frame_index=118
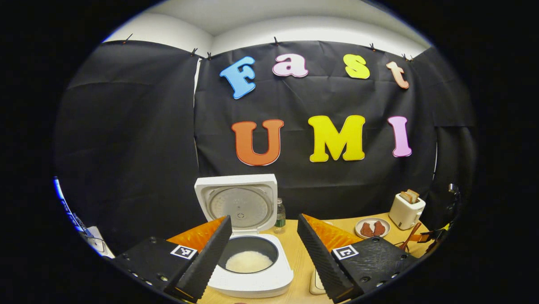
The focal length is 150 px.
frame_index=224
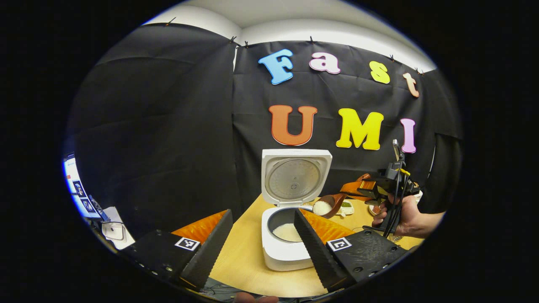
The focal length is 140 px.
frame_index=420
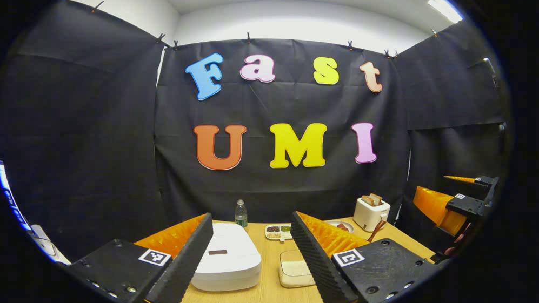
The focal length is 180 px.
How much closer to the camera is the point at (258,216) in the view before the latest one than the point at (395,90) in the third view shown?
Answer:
32.5 centimeters
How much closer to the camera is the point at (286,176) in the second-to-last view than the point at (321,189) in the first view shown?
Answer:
34.7 centimeters
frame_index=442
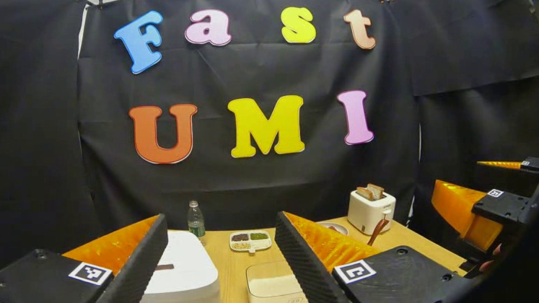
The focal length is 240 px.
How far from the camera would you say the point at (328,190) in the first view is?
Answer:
78.3 centimeters
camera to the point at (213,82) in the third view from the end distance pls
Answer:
72.4 centimeters
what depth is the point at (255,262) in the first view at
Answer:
34.8 centimeters
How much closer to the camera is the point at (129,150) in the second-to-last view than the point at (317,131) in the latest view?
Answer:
35.1 centimeters
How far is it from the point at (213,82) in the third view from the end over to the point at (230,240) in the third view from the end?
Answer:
100.4 centimeters
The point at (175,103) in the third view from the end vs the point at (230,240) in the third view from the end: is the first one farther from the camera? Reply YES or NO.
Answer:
YES
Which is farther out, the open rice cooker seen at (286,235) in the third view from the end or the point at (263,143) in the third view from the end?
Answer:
the point at (263,143) in the third view from the end
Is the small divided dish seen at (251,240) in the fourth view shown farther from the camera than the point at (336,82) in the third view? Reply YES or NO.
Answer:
NO
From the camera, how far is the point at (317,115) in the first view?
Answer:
78.0 centimeters
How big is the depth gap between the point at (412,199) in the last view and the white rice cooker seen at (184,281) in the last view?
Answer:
67.7 centimeters
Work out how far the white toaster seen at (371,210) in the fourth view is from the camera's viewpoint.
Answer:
75.0 centimeters
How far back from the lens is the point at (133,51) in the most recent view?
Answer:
89.9 centimeters
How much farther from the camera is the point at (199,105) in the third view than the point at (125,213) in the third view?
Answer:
38.4 centimeters
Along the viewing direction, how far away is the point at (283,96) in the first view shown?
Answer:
83.0 centimeters
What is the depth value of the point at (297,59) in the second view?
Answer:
77.1 centimeters
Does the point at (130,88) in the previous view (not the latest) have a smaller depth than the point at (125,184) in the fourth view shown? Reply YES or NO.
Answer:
YES
